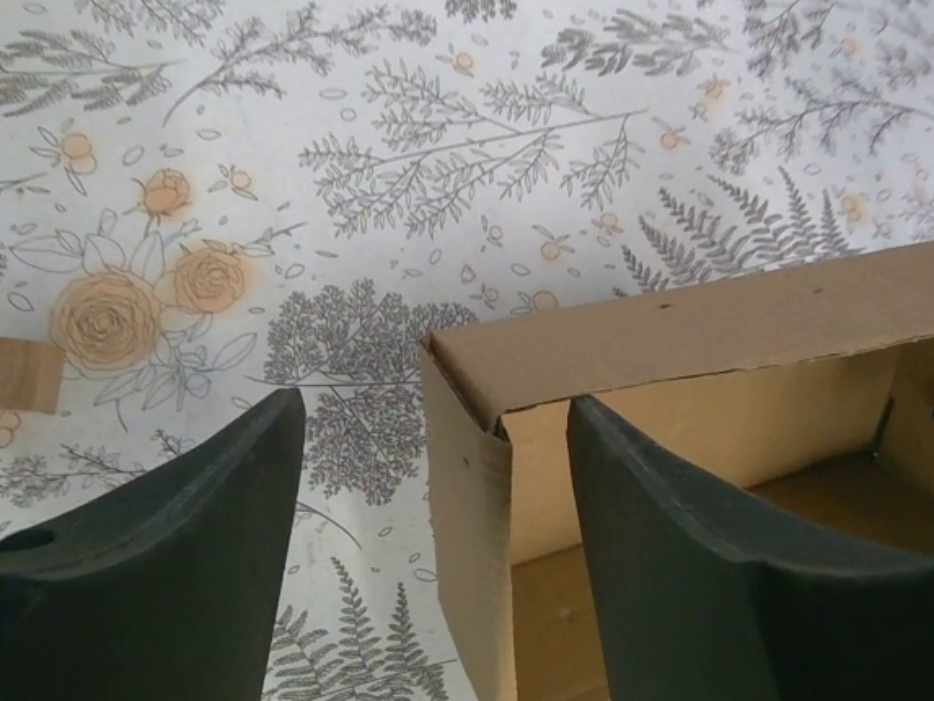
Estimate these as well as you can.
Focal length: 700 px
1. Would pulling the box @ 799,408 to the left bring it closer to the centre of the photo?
yes
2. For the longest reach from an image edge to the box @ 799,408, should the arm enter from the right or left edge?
left
